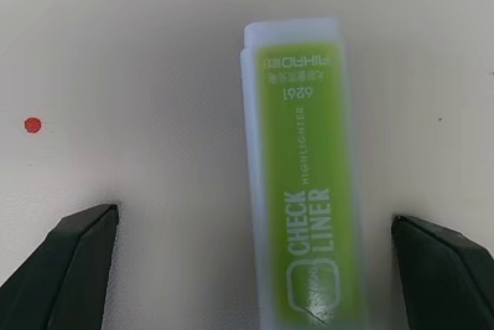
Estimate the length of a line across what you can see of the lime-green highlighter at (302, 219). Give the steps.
Real size ≈ 2.2 cm
Opposite edges: (254, 224), (354, 215)
Size in pixels = sqrt((354 - 254)^2 + (224 - 215)^2) = 100 px
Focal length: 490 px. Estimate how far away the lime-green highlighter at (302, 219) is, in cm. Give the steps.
Distance from the camera = focal length * real size / size in pixels = 490 * 2.2 / 100 = 10.8 cm
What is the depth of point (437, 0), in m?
0.12
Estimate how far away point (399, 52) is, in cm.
12.1
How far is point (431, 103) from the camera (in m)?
0.12
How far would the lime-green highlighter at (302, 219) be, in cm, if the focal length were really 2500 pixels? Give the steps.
Distance from the camera = focal length * real size / size in pixels = 2500 * 2.2 / 100 = 55.0 cm
